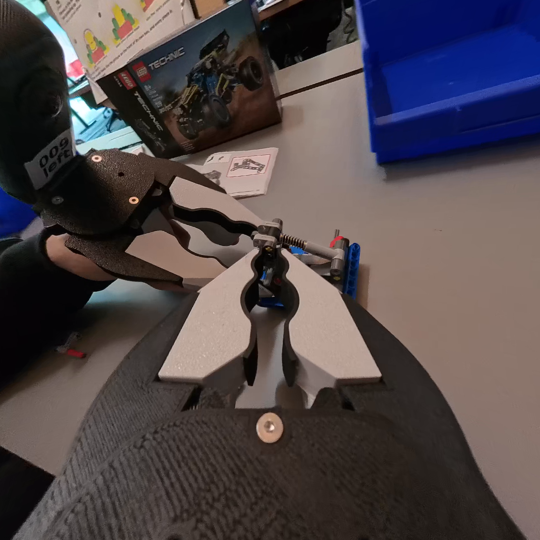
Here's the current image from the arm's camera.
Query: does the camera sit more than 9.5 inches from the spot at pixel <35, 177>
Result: no
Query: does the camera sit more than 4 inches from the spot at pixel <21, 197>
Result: yes
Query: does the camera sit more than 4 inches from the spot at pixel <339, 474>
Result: no
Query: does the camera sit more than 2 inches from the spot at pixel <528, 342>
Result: yes
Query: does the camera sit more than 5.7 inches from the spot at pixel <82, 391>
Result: yes
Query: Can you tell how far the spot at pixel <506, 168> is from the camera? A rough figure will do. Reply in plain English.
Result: Along the camera's viewing axis, the spot at pixel <506, 168> is 7 inches out.
